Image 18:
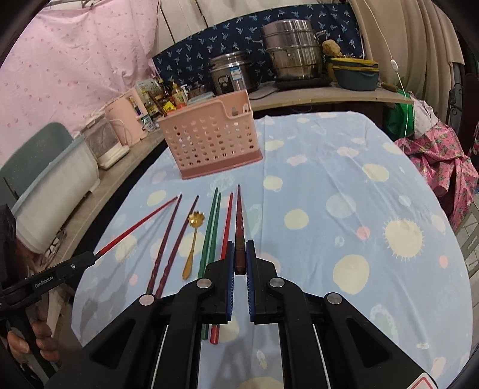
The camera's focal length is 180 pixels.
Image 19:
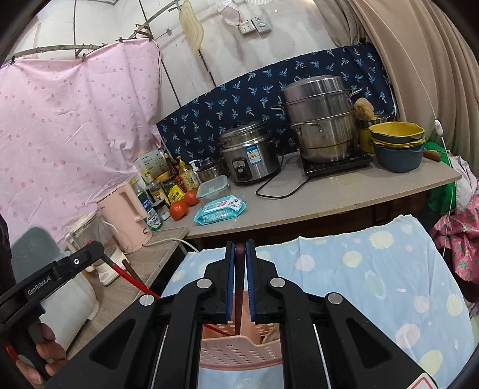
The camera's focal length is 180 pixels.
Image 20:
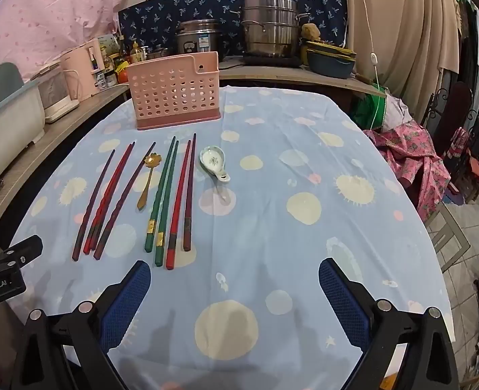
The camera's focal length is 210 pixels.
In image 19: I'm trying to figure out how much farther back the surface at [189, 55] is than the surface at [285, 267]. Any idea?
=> The distance from the camera to the surface at [189, 55] minus the distance to the surface at [285, 267] comes out to 20.2 inches.
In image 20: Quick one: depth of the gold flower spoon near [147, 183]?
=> The gold flower spoon near [147, 183] has a depth from the camera of 11.0 inches.
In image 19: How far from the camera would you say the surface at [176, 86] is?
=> Seen from the camera, the surface at [176, 86] lies at a depth of 40.5 inches.
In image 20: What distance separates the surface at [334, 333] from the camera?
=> The surface at [334, 333] is at a depth of 5.3 inches.
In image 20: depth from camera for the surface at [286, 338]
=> The z-distance from the camera to the surface at [286, 338] is 5.4 inches.
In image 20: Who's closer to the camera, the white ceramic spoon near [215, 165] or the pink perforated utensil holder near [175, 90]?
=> Depth-wise, of the white ceramic spoon near [215, 165] and the pink perforated utensil holder near [175, 90], the nearer is the white ceramic spoon.
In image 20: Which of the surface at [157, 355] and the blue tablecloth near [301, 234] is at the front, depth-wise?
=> Comparing how far the surface at [157, 355] and the blue tablecloth near [301, 234] are from the camera, the nearer is the surface at [157, 355].
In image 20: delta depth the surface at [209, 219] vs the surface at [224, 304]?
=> The surface at [209, 219] sits deeper in the scene than the surface at [224, 304], by 2.8 inches.
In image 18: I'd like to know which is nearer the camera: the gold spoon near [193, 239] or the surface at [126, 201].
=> Of the gold spoon near [193, 239] and the surface at [126, 201], the one in front from the camera's view is the gold spoon near [193, 239].
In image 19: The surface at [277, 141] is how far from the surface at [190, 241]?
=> In the real scene, the surface at [190, 241] and the surface at [277, 141] are separated by 28.9 inches, point to point.
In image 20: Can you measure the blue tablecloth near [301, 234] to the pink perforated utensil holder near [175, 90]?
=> Measured in 3D, the distance from the blue tablecloth near [301, 234] to the pink perforated utensil holder near [175, 90] is 13.7 inches.
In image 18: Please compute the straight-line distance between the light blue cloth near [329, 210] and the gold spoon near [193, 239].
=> The direct distance between the light blue cloth near [329, 210] and the gold spoon near [193, 239] works out to 8.0 inches.
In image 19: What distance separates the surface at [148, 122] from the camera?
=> From the lens, the surface at [148, 122] is about 39.6 inches away.
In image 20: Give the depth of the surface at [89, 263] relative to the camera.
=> The distance from the camera to the surface at [89, 263] is 7.3 inches.
